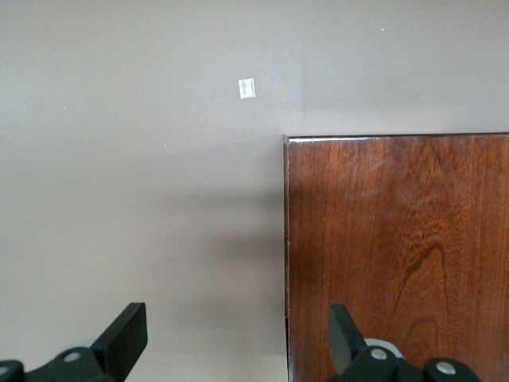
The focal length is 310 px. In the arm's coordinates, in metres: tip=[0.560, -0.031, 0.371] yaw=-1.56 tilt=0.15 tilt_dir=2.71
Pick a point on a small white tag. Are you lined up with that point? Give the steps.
Small white tag: at (246, 85)
Spot straight below the gripper: (264, 182)
Gap right in the picture ≈ -0.026 m
Gap up in the picture ≈ 0.159 m
Picture right, in the arm's axes = (cos(yaw), sin(yaw)) = (cos(-1.56), sin(-1.56)) = (0.011, -1.000)
Picture up, in the arm's axes = (-sin(yaw), cos(yaw)) = (1.000, 0.011)
Move = gap right × picture right + gap up × picture up = -0.026 × (0.011, -1.000) + 0.159 × (1.000, 0.011) = (0.159, 0.028) m
Target = tip + move = (0.560, -0.031) + (0.159, 0.028) = (0.719, -0.003) m
Length of the move = √(0.159² + 0.028²) = 0.161 m
Lined up (within 0.02 m)? 0.161 ≥ 0.02, so no
